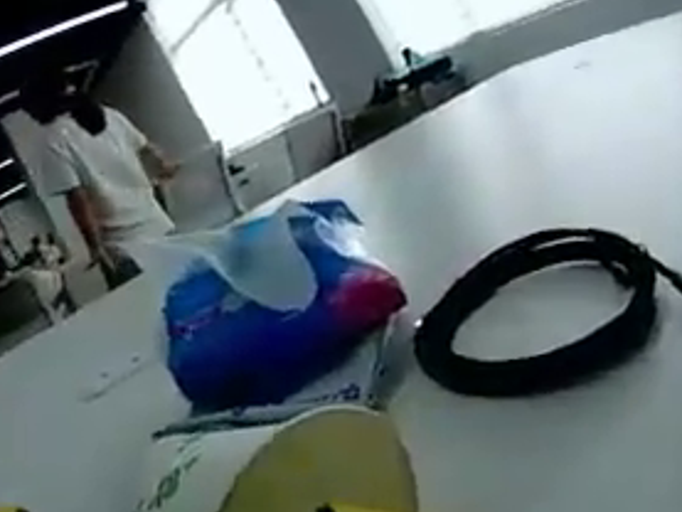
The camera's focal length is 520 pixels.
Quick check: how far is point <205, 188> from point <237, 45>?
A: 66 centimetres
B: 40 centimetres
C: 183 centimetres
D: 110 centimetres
C: 183 centimetres
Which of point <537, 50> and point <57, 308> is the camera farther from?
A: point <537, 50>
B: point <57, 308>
B: point <57, 308>
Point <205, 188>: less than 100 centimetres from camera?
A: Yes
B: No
B: No
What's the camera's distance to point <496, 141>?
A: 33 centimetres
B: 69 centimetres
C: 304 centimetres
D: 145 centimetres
B: 69 centimetres
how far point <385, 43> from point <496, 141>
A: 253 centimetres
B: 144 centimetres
A: 253 centimetres
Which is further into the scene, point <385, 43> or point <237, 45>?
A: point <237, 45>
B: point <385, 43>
A: point <237, 45>
